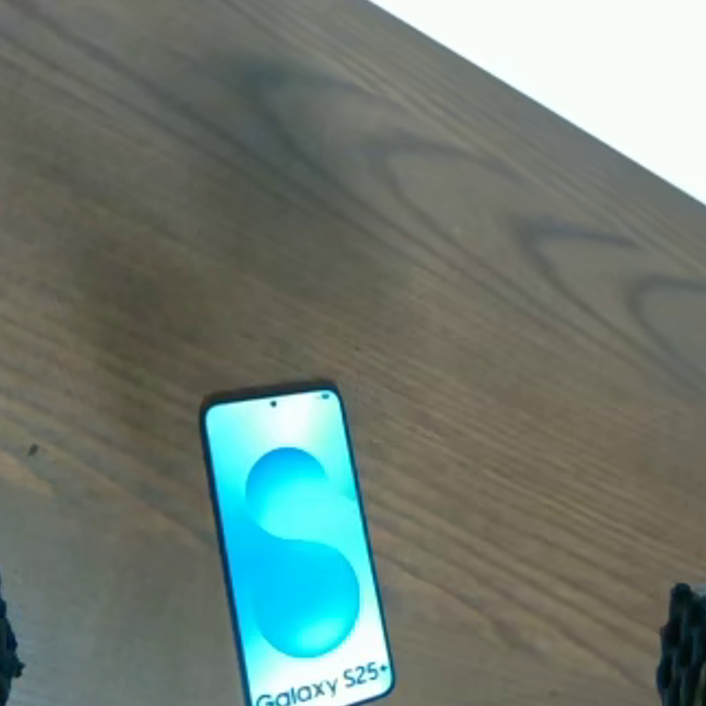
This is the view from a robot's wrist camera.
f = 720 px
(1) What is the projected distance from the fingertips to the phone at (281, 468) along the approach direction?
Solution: About 22.9 centimetres.
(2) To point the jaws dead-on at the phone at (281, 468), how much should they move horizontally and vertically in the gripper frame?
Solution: It's 3.1 centimetres left and 12.2 centimetres down.
